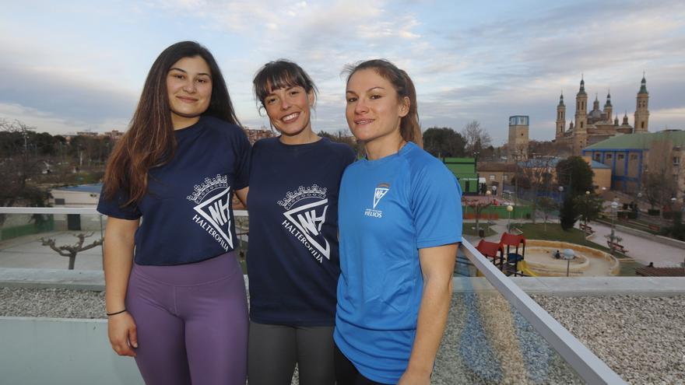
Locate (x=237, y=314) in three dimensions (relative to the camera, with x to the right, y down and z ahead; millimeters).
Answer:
(-432, 504, 1682)

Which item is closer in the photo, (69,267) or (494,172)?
(69,267)

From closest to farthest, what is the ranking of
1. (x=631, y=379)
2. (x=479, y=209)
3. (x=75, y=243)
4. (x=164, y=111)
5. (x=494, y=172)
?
1. (x=164, y=111)
2. (x=631, y=379)
3. (x=75, y=243)
4. (x=479, y=209)
5. (x=494, y=172)

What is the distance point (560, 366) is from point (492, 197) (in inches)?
1555

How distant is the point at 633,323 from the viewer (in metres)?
4.43

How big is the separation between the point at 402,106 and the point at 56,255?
16.3ft

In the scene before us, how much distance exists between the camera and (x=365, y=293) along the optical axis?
1.39 metres

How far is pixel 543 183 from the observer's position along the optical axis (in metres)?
39.8

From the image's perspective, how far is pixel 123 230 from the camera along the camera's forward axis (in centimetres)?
167

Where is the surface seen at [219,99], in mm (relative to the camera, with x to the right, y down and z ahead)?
(-558, -419, 1844)

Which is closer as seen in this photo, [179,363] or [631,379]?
[179,363]

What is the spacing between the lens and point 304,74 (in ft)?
6.03

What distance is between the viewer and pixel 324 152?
5.77 feet

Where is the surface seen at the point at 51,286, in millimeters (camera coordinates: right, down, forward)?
(-3390, 1098, 4754)

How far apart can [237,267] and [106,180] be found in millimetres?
626

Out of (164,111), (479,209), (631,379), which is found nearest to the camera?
(164,111)

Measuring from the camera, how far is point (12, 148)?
24.9m

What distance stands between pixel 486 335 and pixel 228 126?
55.9 inches

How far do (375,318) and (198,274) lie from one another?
2.36 ft

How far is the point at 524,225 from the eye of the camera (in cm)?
2628

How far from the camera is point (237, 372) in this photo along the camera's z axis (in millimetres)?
1675

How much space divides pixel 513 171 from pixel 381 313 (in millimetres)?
52173

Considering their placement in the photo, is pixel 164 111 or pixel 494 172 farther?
pixel 494 172
